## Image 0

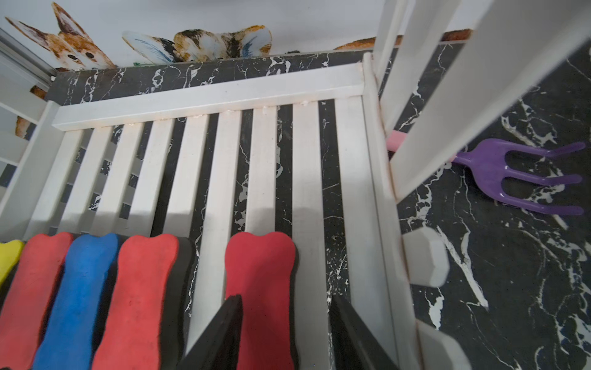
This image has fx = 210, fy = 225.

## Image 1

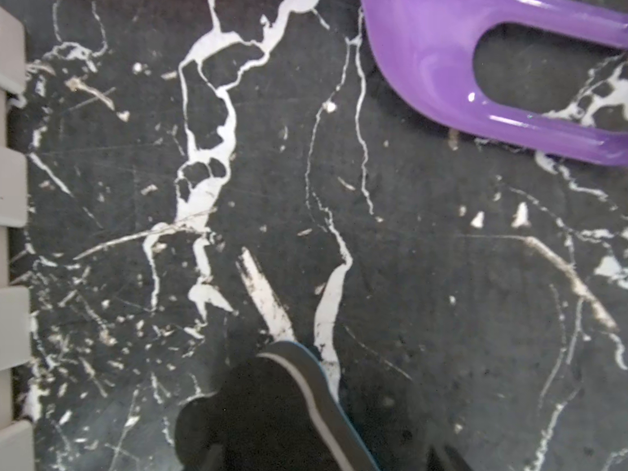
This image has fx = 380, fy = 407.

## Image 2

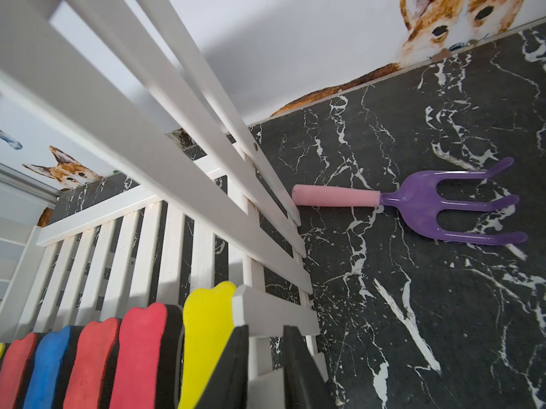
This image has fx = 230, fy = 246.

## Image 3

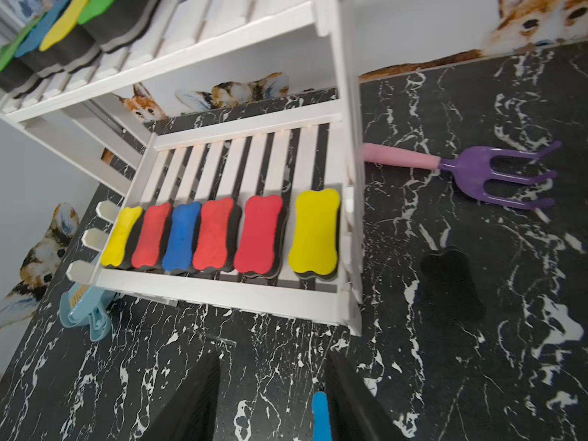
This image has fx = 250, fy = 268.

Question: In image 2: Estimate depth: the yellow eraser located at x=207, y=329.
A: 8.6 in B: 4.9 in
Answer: B

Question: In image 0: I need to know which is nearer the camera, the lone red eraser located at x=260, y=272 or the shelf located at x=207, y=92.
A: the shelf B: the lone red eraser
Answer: B

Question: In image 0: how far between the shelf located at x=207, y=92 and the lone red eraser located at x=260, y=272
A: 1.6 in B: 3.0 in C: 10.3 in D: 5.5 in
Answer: D

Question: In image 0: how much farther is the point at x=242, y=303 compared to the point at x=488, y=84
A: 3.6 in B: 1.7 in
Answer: B

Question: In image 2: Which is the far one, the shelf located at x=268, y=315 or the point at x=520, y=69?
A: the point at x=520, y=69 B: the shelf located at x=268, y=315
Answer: A

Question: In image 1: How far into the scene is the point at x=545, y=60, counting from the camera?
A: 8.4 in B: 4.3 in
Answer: B

